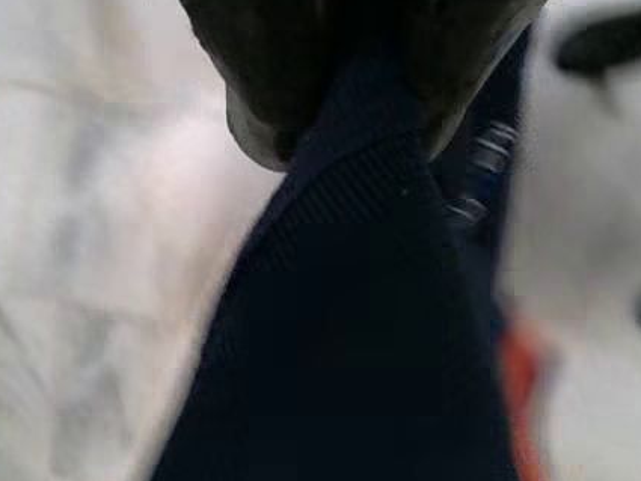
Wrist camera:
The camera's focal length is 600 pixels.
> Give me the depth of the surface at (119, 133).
29.2in
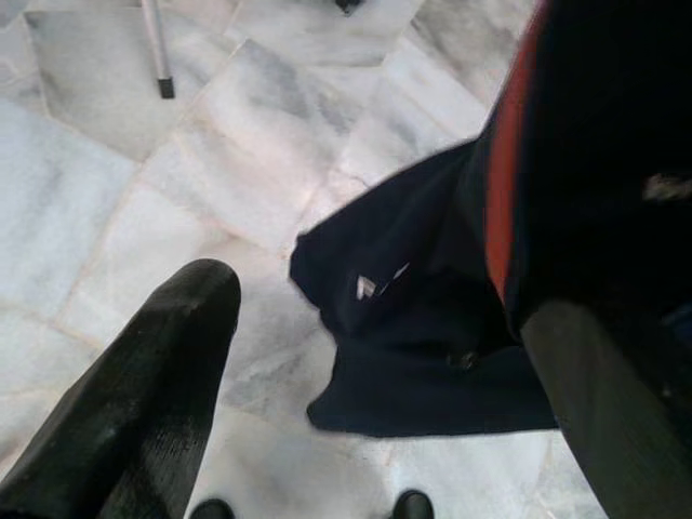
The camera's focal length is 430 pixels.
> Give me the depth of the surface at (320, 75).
32.1in
